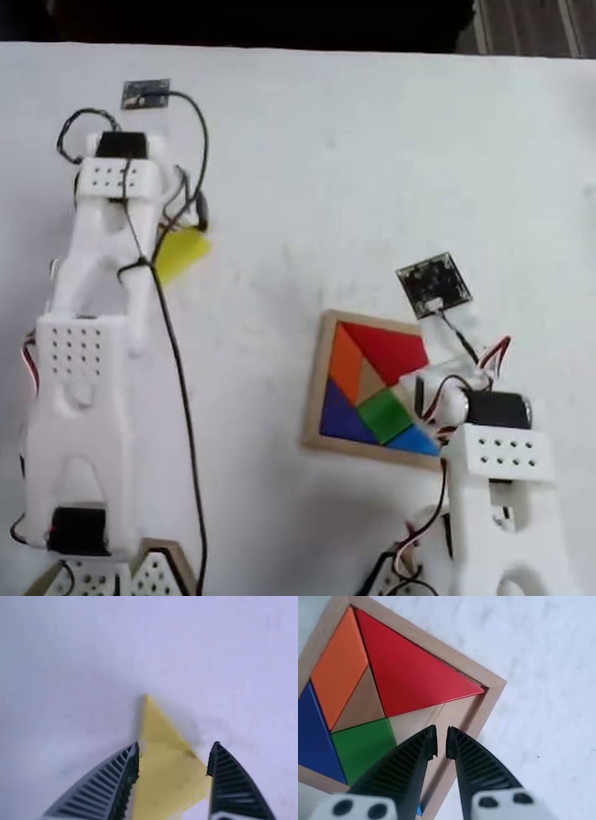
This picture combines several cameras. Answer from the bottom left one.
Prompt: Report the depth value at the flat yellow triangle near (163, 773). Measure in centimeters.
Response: 14.6 centimeters

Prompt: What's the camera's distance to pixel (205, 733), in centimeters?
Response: 15.1 centimeters

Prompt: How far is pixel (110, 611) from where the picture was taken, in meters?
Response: 0.131 meters

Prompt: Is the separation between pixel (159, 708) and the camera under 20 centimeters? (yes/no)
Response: Yes

